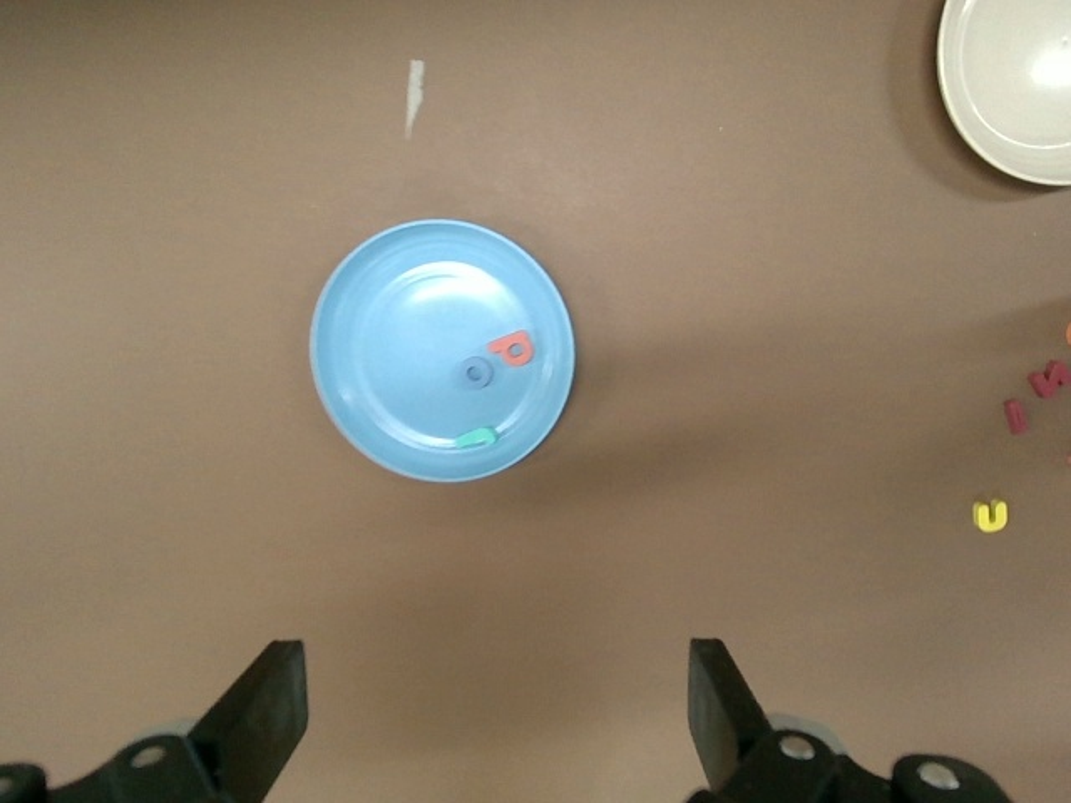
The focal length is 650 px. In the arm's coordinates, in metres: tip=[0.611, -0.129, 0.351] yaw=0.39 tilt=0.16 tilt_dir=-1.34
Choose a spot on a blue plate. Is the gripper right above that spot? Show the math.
Blue plate: at (444, 352)
Going straight down, the gripper lands at: (538, 380)
Error right in the image ≈ -0.072 m
Error up in the image ≈ 0.022 m
Image right, in the arm's axes = (cos(yaw), sin(yaw)) = (cos(0.39), sin(0.39)) = (0.925, 0.380)
Image up, in the arm's axes = (-sin(yaw), cos(yaw)) = (-0.380, 0.925)
Move = error right * image right + error up * image up = -0.072 * (0.925, 0.380) + 0.022 * (-0.380, 0.925) = (-0.075, -0.007) m
New position = tip + move = (0.611, -0.129) + (-0.075, -0.007) = (0.536, -0.136) m
Length of the move = sqrt((-0.075)^2 + (-0.007)^2) = 0.075 m
Lined up (within 0.02 m)? 0.075 >= 0.02, so no
